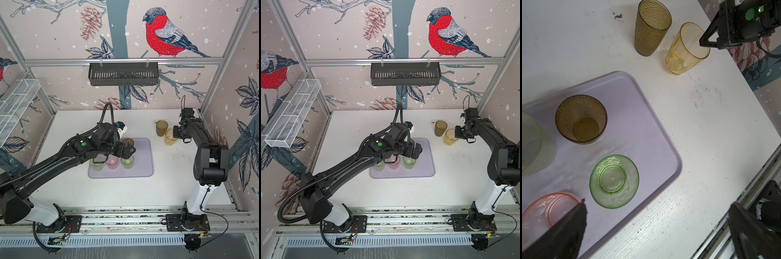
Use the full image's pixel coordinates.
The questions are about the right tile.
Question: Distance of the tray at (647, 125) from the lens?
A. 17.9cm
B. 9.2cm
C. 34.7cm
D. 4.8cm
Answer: C

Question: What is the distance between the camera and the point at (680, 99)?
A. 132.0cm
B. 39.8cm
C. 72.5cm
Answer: B

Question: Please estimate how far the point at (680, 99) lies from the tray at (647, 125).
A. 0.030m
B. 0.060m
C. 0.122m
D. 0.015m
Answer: C

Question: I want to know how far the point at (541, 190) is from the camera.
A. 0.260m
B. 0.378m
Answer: A

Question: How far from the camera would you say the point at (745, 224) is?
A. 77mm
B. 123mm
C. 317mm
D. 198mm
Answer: A

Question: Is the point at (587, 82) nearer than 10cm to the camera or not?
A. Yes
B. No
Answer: B

